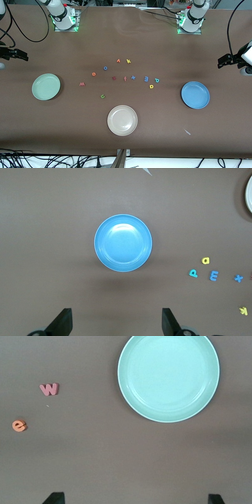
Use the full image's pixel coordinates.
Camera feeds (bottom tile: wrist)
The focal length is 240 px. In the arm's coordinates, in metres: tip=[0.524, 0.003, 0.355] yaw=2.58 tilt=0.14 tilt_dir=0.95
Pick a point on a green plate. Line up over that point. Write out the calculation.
Green plate: pixel (168, 372)
Spot straight below the gripper: (148, 397)
Gap right in the image ≈ 0.041 m
Gap up in the image ≈ 0.052 m
Image right, in the arm's axes = (cos(yaw), sin(yaw)) = (cos(2.58), sin(2.58)) = (-0.846, 0.533)
Image up, in the arm's axes = (-sin(yaw), cos(yaw)) = (-0.533, -0.846)
Move = gap right × image right + gap up × image up = 0.041 × (-0.846, 0.533) + 0.052 × (-0.533, -0.846) = (-0.062, -0.022) m
Goal = tip + move = (0.524, 0.003) + (-0.062, -0.022) = (0.462, -0.019) m
Distance to move = √((-0.062)² + (-0.022)²) = 0.066 m
Lined up already (within 0.02 m)? 0.066 ≥ 0.02, so no
